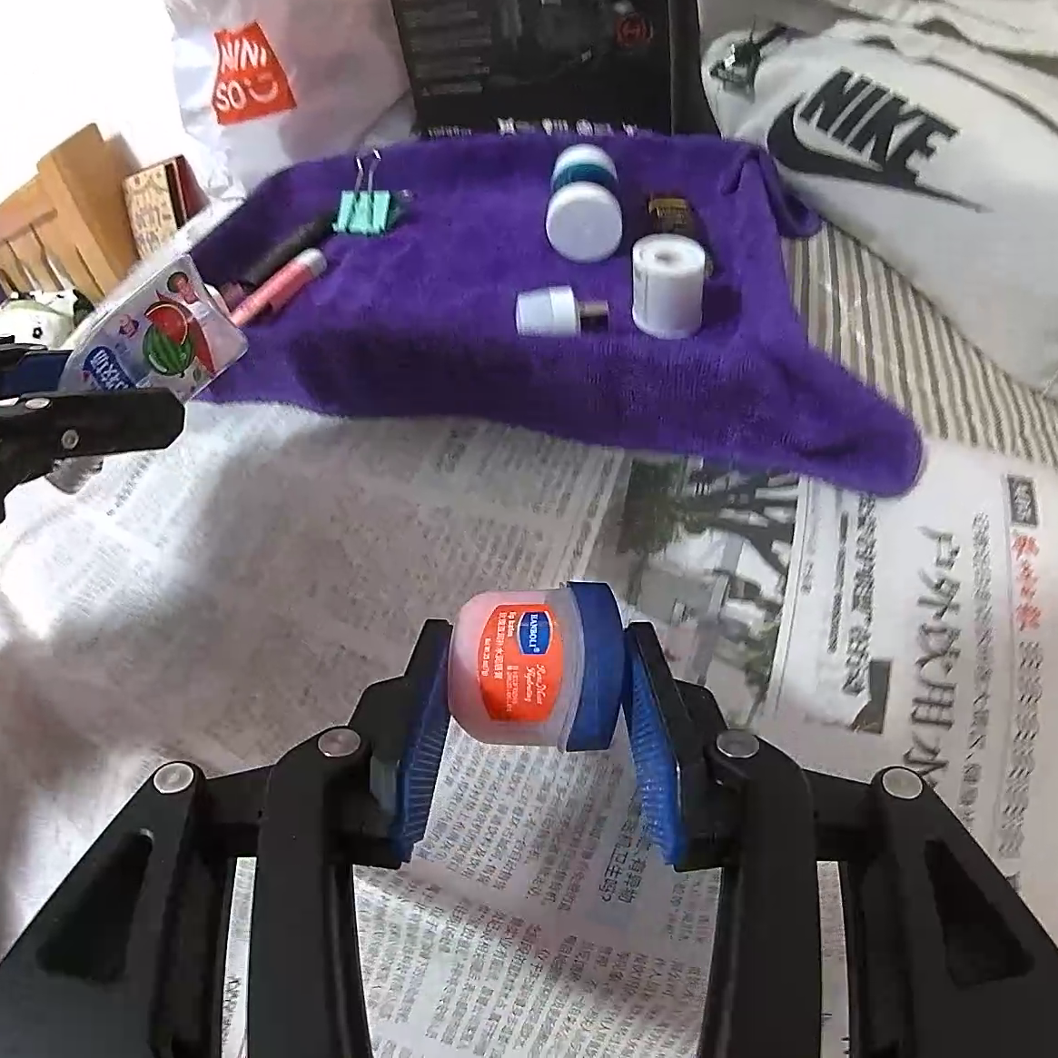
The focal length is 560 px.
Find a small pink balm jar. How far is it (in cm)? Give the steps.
Pixel: (538, 662)
Opposite edges: (536, 592), (536, 745)
Size in pixels = 745 - 592 = 153 px
Actual size ~ 3.1 cm
Distance = focal length * actual size / size in pixels = 560 * 3.1 / 153 = 11.3 cm
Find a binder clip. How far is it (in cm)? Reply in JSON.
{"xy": [368, 211], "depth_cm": 29.7}
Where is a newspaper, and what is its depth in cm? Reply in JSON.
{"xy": [211, 608], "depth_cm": 17.0}
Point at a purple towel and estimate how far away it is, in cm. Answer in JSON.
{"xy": [408, 326], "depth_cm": 18.3}
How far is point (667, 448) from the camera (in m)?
0.18
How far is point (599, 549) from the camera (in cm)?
16.8
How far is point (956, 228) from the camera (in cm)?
17.7
